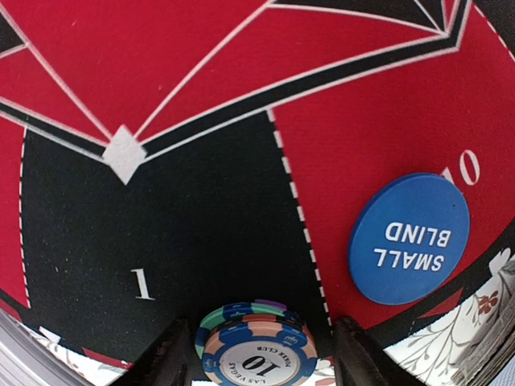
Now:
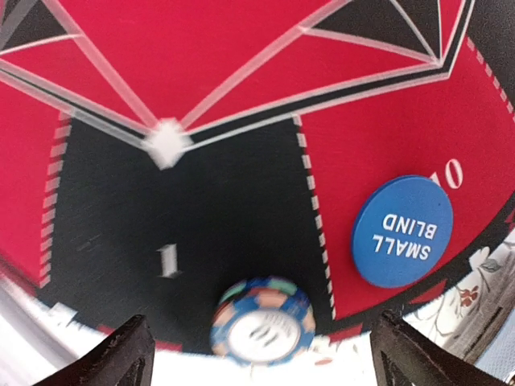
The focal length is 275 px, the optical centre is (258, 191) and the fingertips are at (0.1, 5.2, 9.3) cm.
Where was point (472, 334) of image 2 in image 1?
[491, 344]
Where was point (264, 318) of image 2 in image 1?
[258, 347]
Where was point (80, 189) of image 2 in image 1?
[44, 210]
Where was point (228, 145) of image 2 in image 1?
[193, 151]
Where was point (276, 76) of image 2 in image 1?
[241, 64]
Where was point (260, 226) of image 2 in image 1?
[238, 243]
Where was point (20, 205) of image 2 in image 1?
out of view
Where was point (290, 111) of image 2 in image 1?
[263, 105]
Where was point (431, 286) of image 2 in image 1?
[445, 297]
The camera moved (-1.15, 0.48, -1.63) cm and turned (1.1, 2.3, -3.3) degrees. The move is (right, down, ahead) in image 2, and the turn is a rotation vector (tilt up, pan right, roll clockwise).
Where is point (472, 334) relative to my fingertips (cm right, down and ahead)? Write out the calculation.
Match in image 1: (491, 344)
Lens distortion: too large to triangulate
Estimated depth: about 10.7 cm
Right of the camera: about 12.1 cm
Down from the camera: about 8.1 cm
From the fingertips = (right, down, depth) - fingertips = (12.1, 8.1, 10.7) - (0.1, 5.2, 9.3) = (12.0, 2.9, 1.4) cm
Would closing now pinch that exact spot? no
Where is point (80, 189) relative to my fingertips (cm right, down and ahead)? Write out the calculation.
Match in image 1: (44, 210)
Lens distortion: too large to triangulate
Estimated depth: about 9.3 cm
Right of the camera: about -7.0 cm
Down from the camera: about -0.1 cm
From the fingertips = (right, down, depth) - fingertips = (-7.0, -0.1, 9.3) - (0.1, 5.2, 9.3) = (-7.1, -5.3, 0.0) cm
Would closing now pinch that exact spot? no
